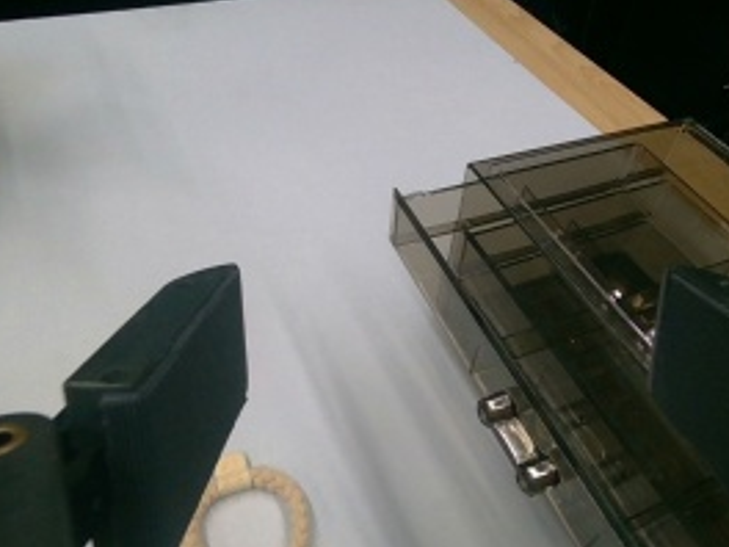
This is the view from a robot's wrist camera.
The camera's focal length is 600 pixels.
Relative to the camera, point (1, 42) is deeper than point (702, 487) by 34cm.
The depth of point (647, 75) is 166cm.
From point (51, 23) to point (702, 487) it is 61cm.
Going straight from point (252, 493) to point (1, 42) covers 47cm.
Point (51, 23) sits 55cm from the camera.
Point (410, 308) and point (647, 75) are 164cm apart.
The range from the camera to point (410, 308) is 34cm.
